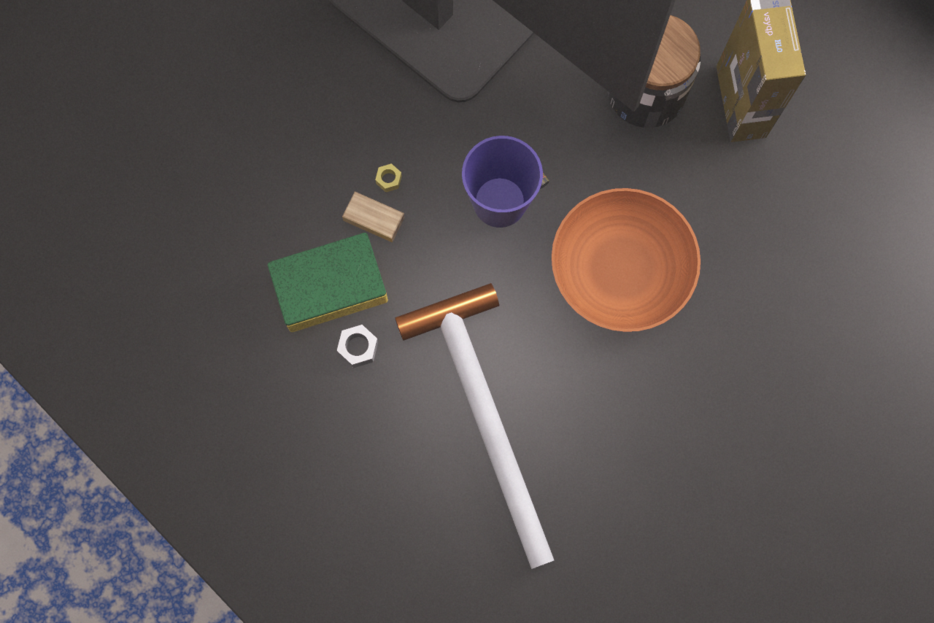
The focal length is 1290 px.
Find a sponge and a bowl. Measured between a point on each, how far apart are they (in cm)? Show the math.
Sponge: pixel (327, 282), depth ≈ 136.7 cm
Bowl: pixel (625, 260), depth ≈ 141.0 cm
Difference across the image ≈ 32.2 cm
Depth difference = 141.0 − 136.7 = 4.3 cm
Straight-line distance = √(difference across the image² + depth difference²) = √(32.2² + 4.3²) = 32.5 cm
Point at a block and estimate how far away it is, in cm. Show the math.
Position in the image: (373, 217)
Edge pixels: (348, 205), (398, 228)
Size in pixels = √((398 − 348)² + (228 − 205)²) = 55 px
Actual size ≈ 6.1 cm
Distance from the camera = focal length × actual size ÷ size in pixels = 1290 × 6.1 ÷ 55 = 143.1 cm
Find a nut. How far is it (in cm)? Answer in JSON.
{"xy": [385, 171], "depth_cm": 142.7}
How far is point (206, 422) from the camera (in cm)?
137.0
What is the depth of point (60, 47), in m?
1.470
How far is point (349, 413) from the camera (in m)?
1.373
